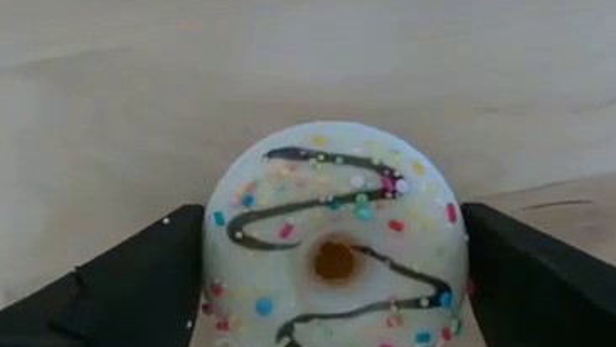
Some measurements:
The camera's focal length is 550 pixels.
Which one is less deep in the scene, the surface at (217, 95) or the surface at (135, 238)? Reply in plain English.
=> The surface at (135, 238) is nearer.
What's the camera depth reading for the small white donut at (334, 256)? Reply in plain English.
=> Looks like 0.091 m.
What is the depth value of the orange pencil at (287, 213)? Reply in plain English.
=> I can't spot any orange pencil.
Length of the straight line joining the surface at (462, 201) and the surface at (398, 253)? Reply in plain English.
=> Best guess: 0.030 m.
